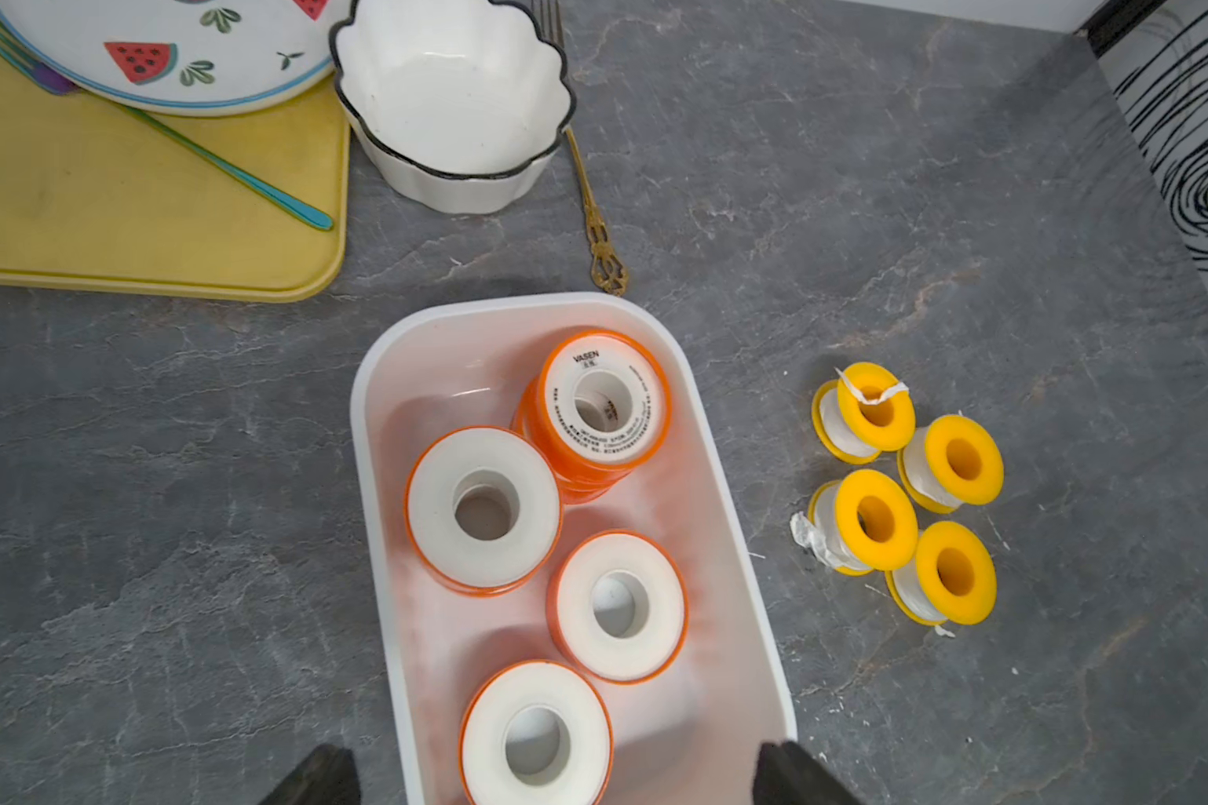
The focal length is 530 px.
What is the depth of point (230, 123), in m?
0.312
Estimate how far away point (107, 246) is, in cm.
28.1
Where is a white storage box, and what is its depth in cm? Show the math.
Pixel: (736, 554)
Endpoints: (382, 639), (757, 583)
Size in pixels = √((757 - 382)² + (639 - 583)²) = 379 px
Real size ≈ 16.4 cm
Distance = focal length · real size / size in pixels = 530 · 16.4 / 379 = 22.9 cm
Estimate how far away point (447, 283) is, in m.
0.323
